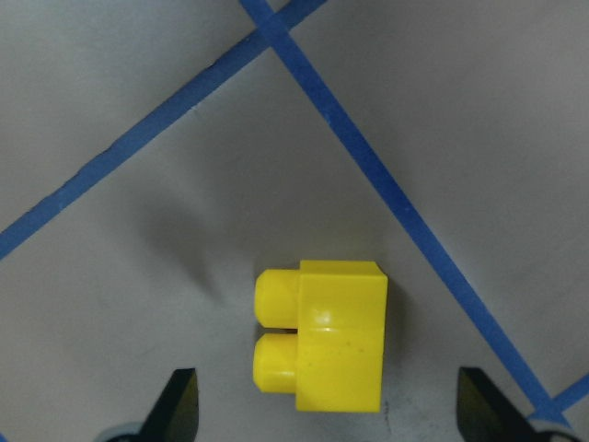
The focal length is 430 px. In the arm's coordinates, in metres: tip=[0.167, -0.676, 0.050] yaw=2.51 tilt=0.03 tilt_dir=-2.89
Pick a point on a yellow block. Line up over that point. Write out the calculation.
Yellow block: pixel (328, 364)
Where the gripper would land: (324, 348)
Offset right in the image ~ 0.001 m
Offset up in the image ~ -0.007 m
Image right, in the arm's axes = (cos(yaw), sin(yaw)) = (cos(2.51), sin(2.51)) = (-0.807, 0.590)
Image up, in the arm's axes = (-sin(yaw), cos(yaw)) = (-0.590, -0.807)
Move = offset right * image right + offset up * image up = 0.001 * (-0.807, 0.590) + (-0.007) * (-0.590, -0.807) = (0.003, 0.006) m
New position = tip + move = (0.167, -0.676) + (0.003, 0.006) = (0.170, -0.670) m
Length of the move = sqrt(0.003**2 + 0.006**2) = 0.007 m
Lined up before the move (within 0.02 m)? 0.007 < 0.02, so yes
